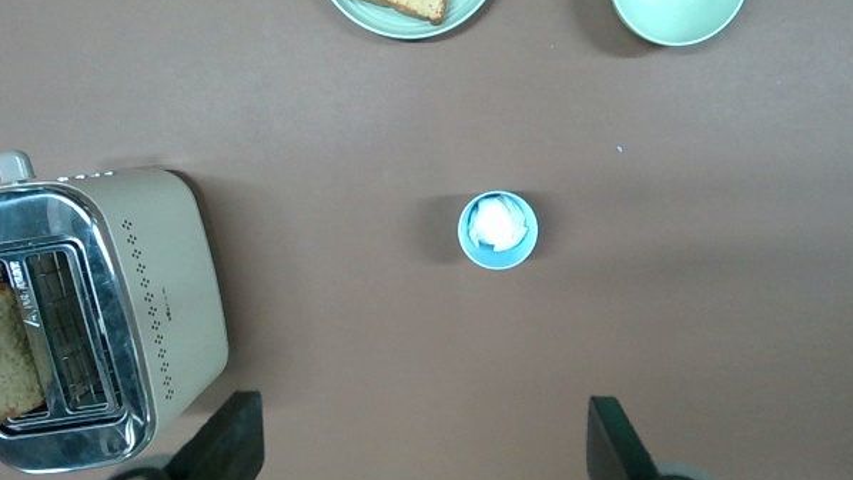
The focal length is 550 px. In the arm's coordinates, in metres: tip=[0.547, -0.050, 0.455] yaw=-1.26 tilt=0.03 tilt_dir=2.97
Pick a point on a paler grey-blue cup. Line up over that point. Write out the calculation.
Paler grey-blue cup: pixel (498, 230)
Spot straight below the gripper: (457, 228)
Error right in the picture ≈ 0.044 m
Error up in the picture ≈ -0.004 m
Picture right, in the arm's axes = (cos(yaw), sin(yaw)) = (cos(-1.26), sin(-1.26)) = (0.306, -0.952)
Picture up, in the arm's axes = (-sin(yaw), cos(yaw)) = (0.952, 0.306)
Move = error right * picture right + error up * picture up = 0.044 * (0.306, -0.952) + (-0.004) * (0.952, 0.306) = (0.010, -0.043) m
Target = tip + move = (0.547, -0.050) + (0.010, -0.043) = (0.557, -0.093) m
Length of the move = sqrt(0.010^2 + (-0.043)^2) = 0.044 m
Lined up before the move (within 0.02 m)? 0.044 >= 0.02, so no
